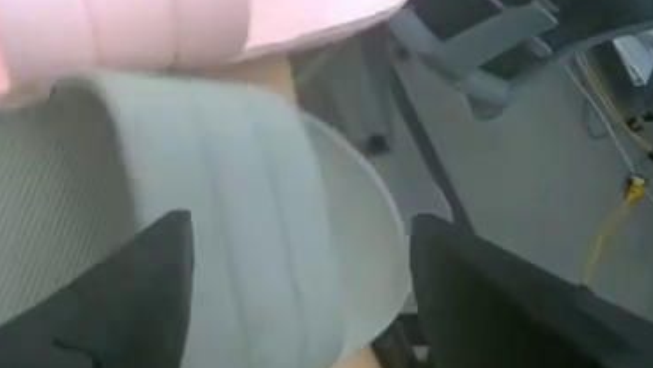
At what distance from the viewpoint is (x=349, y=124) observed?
1693 millimetres

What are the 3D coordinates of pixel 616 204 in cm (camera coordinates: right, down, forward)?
(127.2, 8.5, 274.6)

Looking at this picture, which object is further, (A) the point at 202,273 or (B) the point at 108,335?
(A) the point at 202,273

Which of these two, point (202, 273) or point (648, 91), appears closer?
point (202, 273)

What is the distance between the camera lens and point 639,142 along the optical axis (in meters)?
3.033

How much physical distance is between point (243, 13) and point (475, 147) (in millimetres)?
2013

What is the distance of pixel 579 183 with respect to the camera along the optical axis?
256.5 centimetres

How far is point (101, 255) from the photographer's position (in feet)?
0.456

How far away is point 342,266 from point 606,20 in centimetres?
118.9

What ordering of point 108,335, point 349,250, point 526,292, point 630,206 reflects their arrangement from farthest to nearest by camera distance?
point 630,206, point 349,250, point 526,292, point 108,335

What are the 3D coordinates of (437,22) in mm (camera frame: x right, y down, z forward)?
(229, -341, 1228)

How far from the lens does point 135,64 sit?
15.5 centimetres

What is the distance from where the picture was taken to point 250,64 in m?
0.210

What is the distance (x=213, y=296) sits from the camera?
129 millimetres

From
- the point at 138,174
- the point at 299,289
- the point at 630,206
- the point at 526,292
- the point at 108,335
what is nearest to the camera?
the point at 108,335

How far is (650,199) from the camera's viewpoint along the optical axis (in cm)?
298.6

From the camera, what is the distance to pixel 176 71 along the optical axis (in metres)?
0.171

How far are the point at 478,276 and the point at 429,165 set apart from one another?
1.855m

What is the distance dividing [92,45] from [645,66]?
321.1 centimetres

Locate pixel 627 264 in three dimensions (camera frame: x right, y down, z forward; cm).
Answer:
(128.8, 34.4, 269.9)

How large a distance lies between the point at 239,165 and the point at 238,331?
1.62 inches

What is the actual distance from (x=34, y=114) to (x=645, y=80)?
3178 mm

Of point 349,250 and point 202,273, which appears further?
point 349,250
